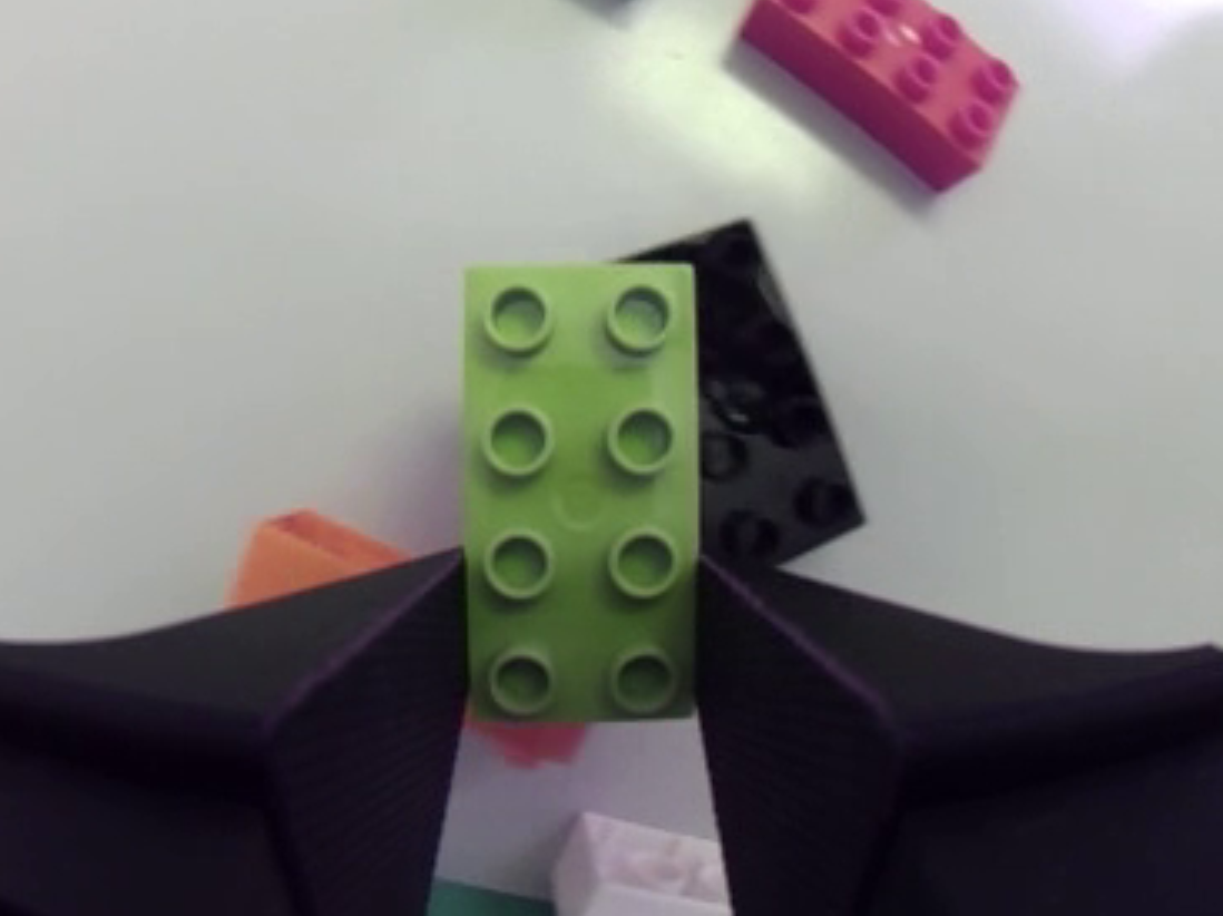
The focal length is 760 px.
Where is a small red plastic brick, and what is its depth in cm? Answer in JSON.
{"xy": [837, 21], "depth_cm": 14.8}
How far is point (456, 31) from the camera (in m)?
0.159
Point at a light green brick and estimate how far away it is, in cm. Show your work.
Location: (579, 332)
Edge pixels: (466, 493), (696, 493)
Span in the image = 696 − 466 = 230 px
Real span ≈ 3.1 cm
Depth = focal length × real span ÷ span in the image = 760 × 3.1 ÷ 230 = 10.2 cm
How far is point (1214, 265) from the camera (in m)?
0.174
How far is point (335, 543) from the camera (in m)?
0.131
